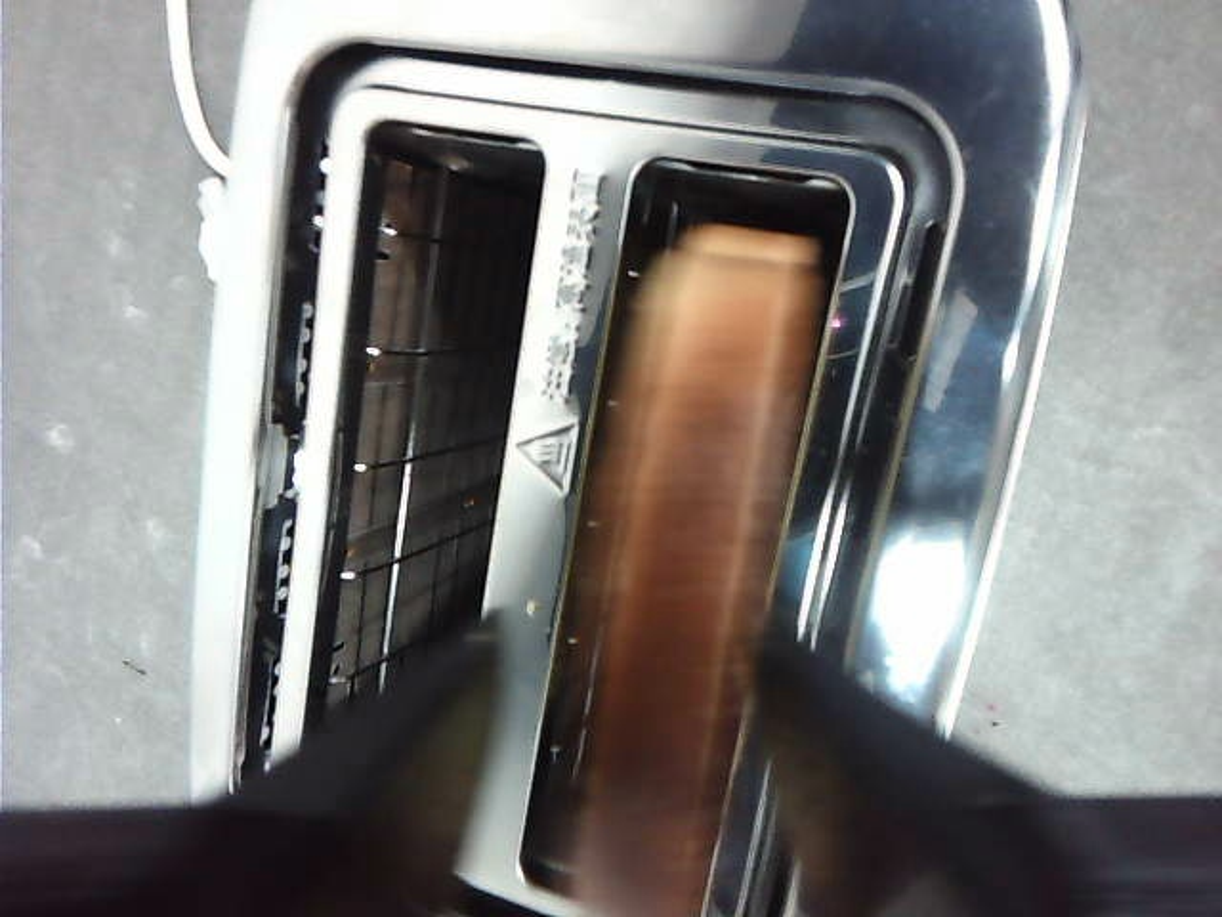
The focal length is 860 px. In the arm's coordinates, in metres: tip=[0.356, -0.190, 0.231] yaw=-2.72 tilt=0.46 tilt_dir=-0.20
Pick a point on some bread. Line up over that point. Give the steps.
Bread: pixel (690, 553)
Where the gripper would land: (672, 633)
Offset right in the image ≈ 0.003 m
Offset up in the image ≈ 0.013 m
Image right, in the arm's axes = (cos(yaw), sin(yaw)) = (cos(-2.72), sin(-2.72)) = (-0.912, -0.409)
Image up, in the arm's axes = (-sin(yaw), cos(yaw)) = (0.409, -0.912)
Move = offset right × image right + offset up × image up = 0.003 × (-0.912, -0.409) + 0.013 × (0.409, -0.912) = (0.003, -0.013) m
New position = tip + move = (0.356, -0.190) + (0.003, -0.013) = (0.359, -0.203) m
Distance to move = √(0.003² + (-0.013)²) = 0.013 m
Lined up before moving (within 0.02 m)? 0.013 < 0.02, so yes
